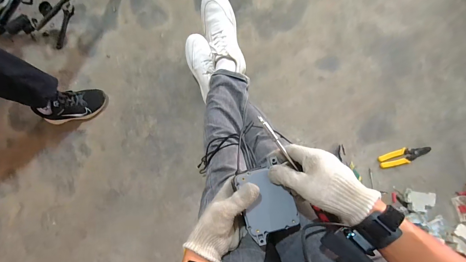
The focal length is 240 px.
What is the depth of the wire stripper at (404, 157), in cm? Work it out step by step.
Edge pixels: (379, 164), (431, 148)
Physical span across the line of sight ≈ 18.5 cm
Apparent span = sqrt((431 - 379)^2 + (164 - 148)^2) = 54 px
Depth = focal length * physical span / apparent span = 240 * 18.5 / 54 = 82.2 cm
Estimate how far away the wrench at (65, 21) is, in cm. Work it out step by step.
Edge pixels: (69, 4), (61, 49)
Physical span across the line of sight ≈ 18.5 cm
Apparent span = sqrt((69 - 61)^2 + (49 - 4)^2) = 46 px
Depth = focal length * physical span / apparent span = 240 * 18.5 / 46 = 96.5 cm
